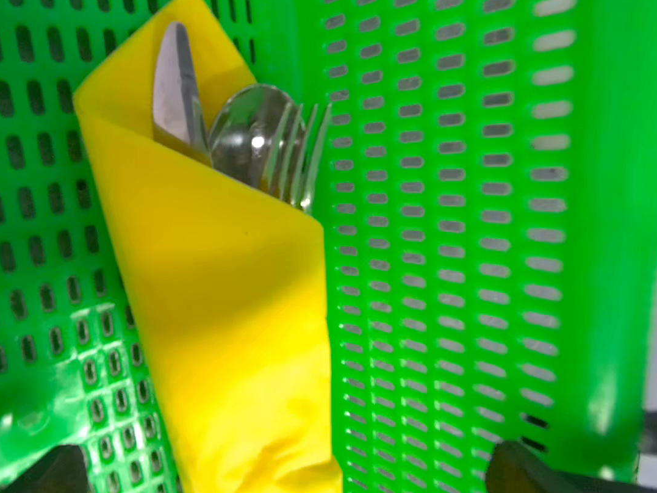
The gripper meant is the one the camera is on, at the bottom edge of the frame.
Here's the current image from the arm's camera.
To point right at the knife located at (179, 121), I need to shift 2 cm to the left and 6 cm up.
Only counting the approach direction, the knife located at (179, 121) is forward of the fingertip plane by 5 cm.
